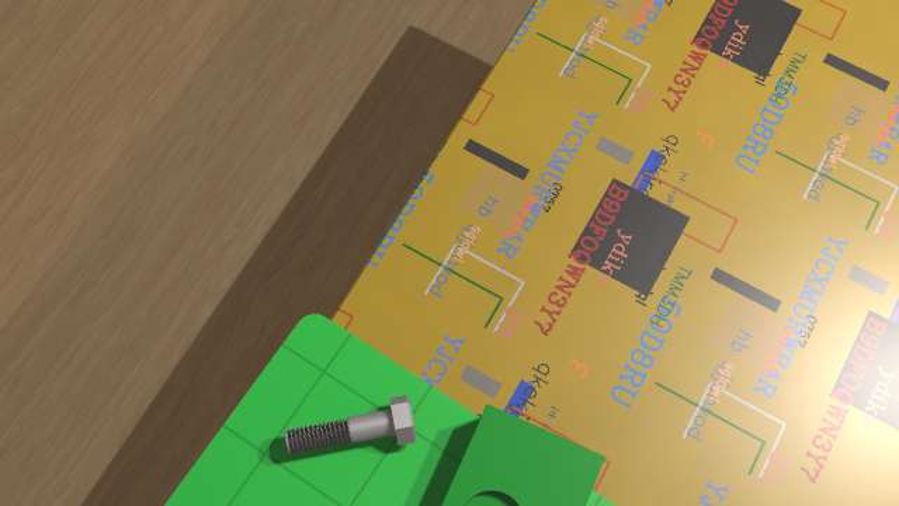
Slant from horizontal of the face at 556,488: 0°
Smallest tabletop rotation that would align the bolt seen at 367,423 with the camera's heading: 79°
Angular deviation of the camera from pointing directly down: 20°
